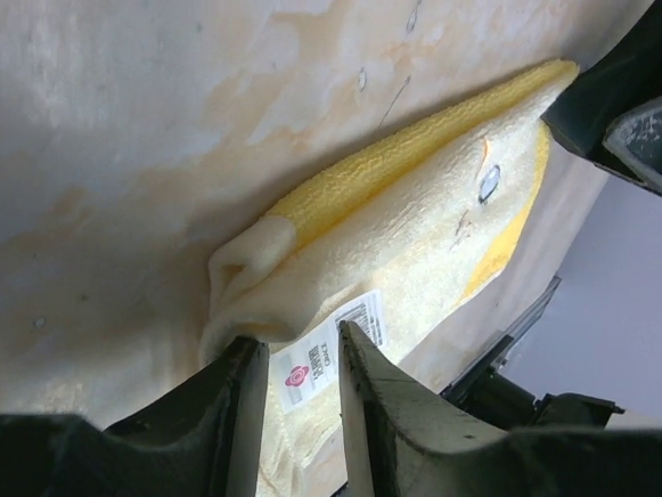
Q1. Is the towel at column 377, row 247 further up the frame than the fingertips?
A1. Yep.

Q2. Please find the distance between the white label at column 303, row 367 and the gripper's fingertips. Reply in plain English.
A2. I estimate 0.021 metres.

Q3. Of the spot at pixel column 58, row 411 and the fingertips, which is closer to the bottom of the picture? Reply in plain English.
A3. The spot at pixel column 58, row 411 is closer to the bottom edge than the fingertips.

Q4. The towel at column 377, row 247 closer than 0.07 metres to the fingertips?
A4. Yep.

